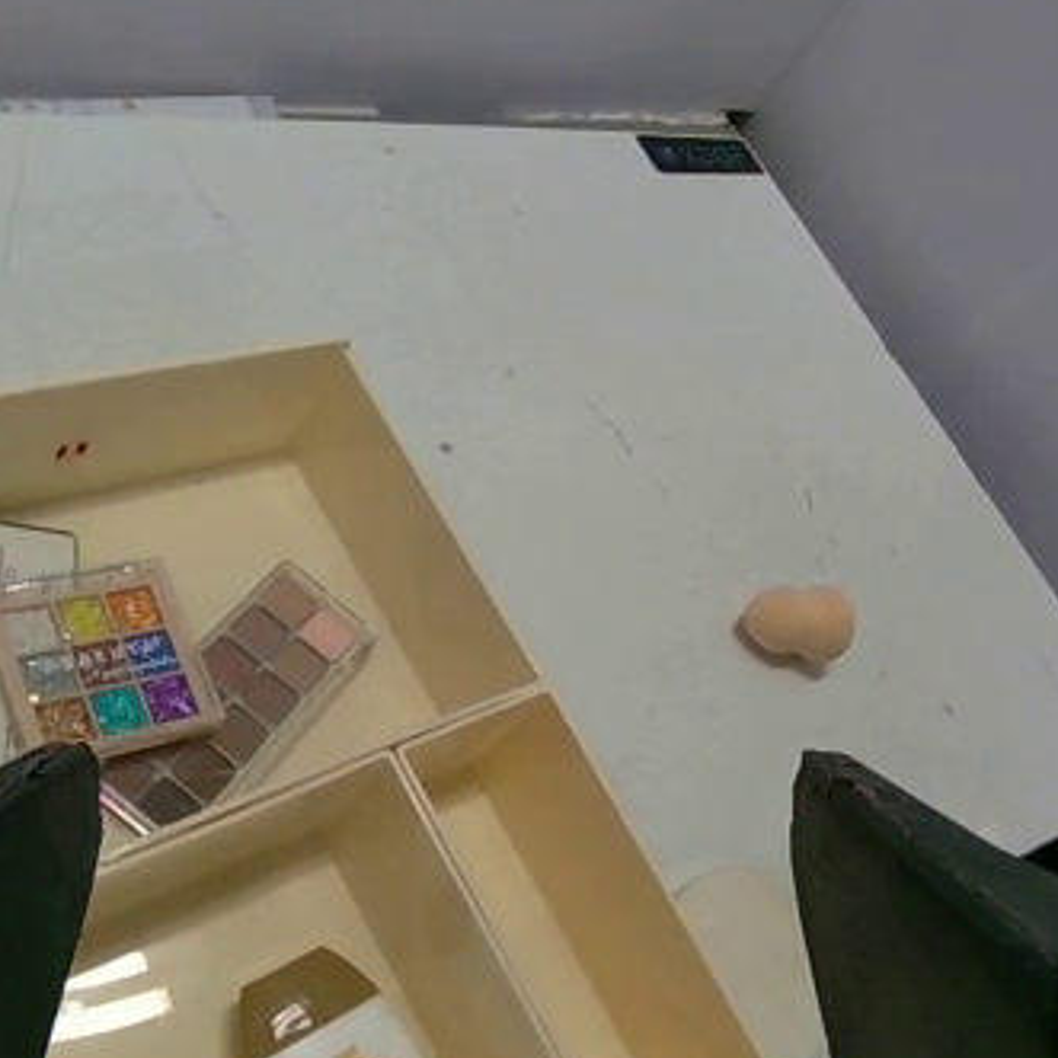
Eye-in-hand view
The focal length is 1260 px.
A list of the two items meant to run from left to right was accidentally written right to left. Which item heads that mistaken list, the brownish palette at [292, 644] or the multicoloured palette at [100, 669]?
The brownish palette
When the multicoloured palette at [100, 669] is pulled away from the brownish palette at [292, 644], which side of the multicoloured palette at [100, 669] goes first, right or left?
Left
